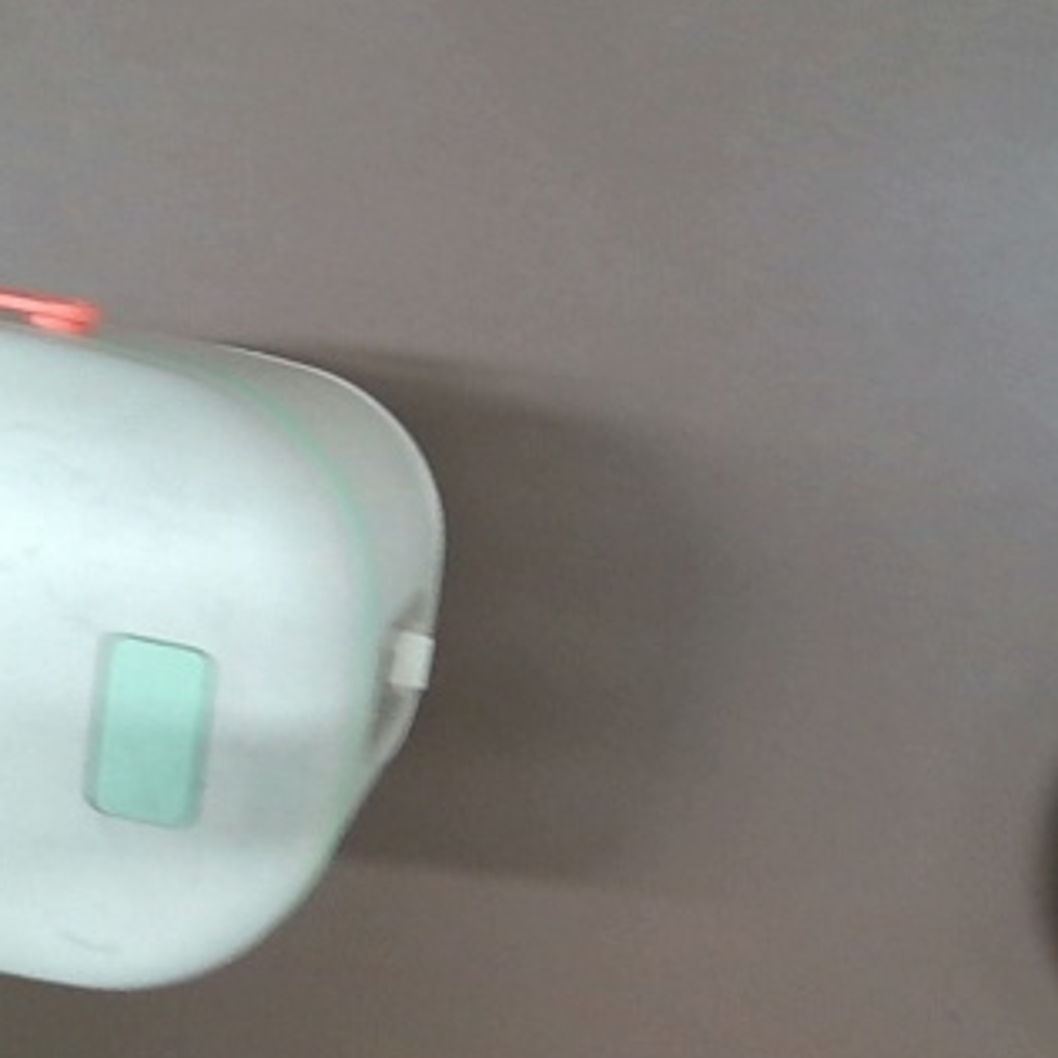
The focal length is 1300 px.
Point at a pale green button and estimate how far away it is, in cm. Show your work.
Location: (145, 714)
Edges: (95, 725), (205, 738)
Size in the image = sqrt((205 - 95)^2 + (738 - 725)^2) = 111 px
True size: about 2.5 cm
Depth = focal length * true size / size in the image = 1300 * 2.5 / 111 = 29.3 cm
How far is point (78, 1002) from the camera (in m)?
0.529
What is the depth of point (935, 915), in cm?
48.3
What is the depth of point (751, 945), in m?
0.493
